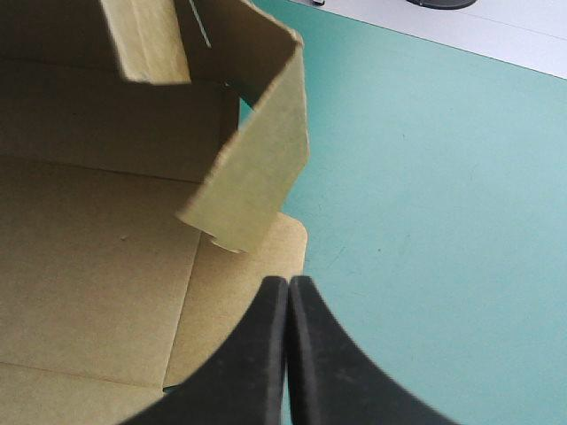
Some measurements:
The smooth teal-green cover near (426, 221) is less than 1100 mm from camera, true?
Yes

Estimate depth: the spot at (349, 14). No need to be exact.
692 mm

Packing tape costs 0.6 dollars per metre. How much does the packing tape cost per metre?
0.6 dollars

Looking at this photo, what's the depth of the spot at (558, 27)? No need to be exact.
714 mm

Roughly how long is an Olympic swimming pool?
50 metres

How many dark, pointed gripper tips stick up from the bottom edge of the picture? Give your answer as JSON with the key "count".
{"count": 2}

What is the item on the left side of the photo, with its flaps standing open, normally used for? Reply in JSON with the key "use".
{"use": "packing, storing or shipping things"}

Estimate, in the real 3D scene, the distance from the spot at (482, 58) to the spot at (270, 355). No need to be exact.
664 mm

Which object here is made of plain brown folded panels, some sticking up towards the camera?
an open cardboard box

